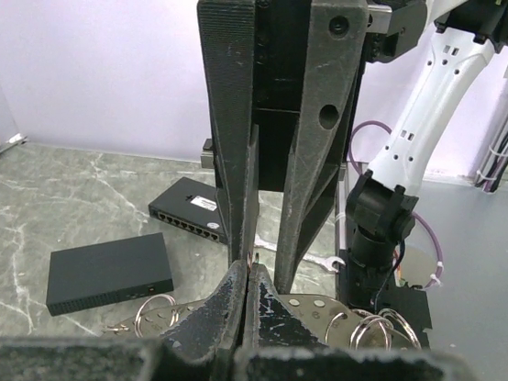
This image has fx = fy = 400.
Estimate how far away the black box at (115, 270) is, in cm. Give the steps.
Real size ≈ 15.8 cm
Edges: (48, 285), (168, 260)
Size in the image = √((168 − 48)² + (285 − 260)²) = 123 px
Depth = focal length × real size / size in the image = 400 × 15.8 / 123 = 51.4 cm
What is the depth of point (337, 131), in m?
0.173
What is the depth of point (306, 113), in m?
0.153
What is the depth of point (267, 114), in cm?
17.5
